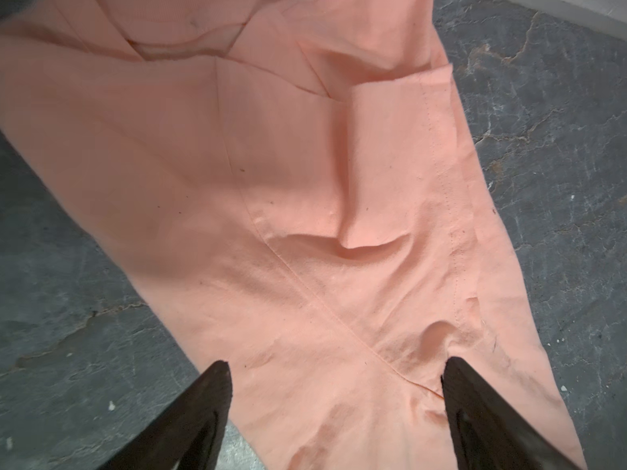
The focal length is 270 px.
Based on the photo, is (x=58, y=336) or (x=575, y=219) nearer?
(x=58, y=336)

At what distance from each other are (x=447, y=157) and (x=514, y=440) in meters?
0.169

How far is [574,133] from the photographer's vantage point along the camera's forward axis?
0.238 meters

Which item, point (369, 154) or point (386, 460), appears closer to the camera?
point (369, 154)

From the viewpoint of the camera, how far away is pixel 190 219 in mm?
153

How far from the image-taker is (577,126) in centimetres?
23.9

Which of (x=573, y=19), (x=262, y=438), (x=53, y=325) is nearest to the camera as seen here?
(x=53, y=325)

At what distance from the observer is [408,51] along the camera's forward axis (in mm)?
179

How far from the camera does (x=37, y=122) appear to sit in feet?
0.446

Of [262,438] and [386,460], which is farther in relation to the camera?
[386,460]

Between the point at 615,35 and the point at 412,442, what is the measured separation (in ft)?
1.403

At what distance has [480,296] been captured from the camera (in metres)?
0.205

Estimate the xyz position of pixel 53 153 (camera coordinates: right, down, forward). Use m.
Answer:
(-0.122, -0.036, 0.138)

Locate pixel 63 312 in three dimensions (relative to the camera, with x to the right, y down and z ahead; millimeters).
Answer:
(-120, 35, 143)

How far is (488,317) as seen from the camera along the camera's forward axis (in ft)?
0.688

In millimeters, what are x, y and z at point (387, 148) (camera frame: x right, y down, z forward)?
(48, -52, 168)

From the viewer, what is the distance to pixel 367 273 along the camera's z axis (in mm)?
172

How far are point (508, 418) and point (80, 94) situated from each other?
0.205m

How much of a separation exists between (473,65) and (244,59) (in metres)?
0.177

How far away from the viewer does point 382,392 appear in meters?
0.186

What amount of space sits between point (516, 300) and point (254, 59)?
0.876 ft

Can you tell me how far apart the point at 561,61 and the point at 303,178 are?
0.280 metres

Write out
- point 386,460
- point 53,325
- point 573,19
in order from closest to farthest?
point 53,325 < point 386,460 < point 573,19
